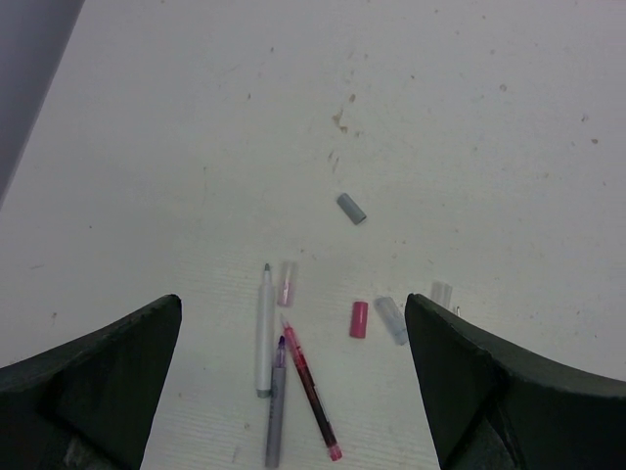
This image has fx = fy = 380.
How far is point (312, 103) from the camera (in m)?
0.388
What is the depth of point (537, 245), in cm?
35.7
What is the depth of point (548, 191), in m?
0.372
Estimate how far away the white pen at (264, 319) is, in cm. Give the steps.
Actual size ≈ 11.0 cm
Edge pixels: (261, 397), (267, 264)
Size in pixels = √((267 − 261)² + (397 − 264)²) = 133 px
Distance = focal length × actual size ÷ size in pixels = 380 × 11.0 ÷ 133 = 31.4 cm
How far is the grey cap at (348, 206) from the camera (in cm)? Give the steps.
Actual size ≈ 3.2 cm
Edge pixels: (339, 196), (362, 222)
Size in pixels = √((362 − 339)² + (222 − 196)²) = 35 px
Distance = focal length × actual size ÷ size in pixels = 380 × 3.2 ÷ 35 = 34.7 cm
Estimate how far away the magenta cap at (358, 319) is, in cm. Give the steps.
Actual size ≈ 3.1 cm
Edge pixels: (357, 338), (360, 302)
Size in pixels = √((360 − 357)² + (338 − 302)²) = 36 px
Distance = focal length × actual size ÷ size in pixels = 380 × 3.1 ÷ 36 = 32.7 cm
